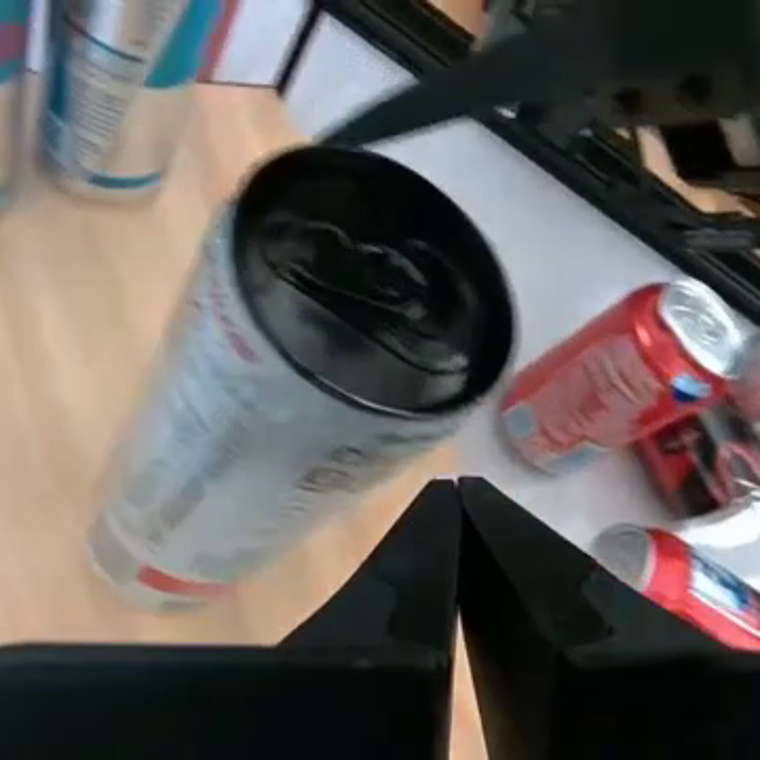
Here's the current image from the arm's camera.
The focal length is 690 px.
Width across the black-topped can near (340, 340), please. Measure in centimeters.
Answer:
4.7
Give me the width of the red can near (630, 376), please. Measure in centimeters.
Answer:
6.1
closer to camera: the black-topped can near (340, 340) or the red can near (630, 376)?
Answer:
black-topped can
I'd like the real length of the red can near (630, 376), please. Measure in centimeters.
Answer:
12.7
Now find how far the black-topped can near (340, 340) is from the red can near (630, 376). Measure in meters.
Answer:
0.235
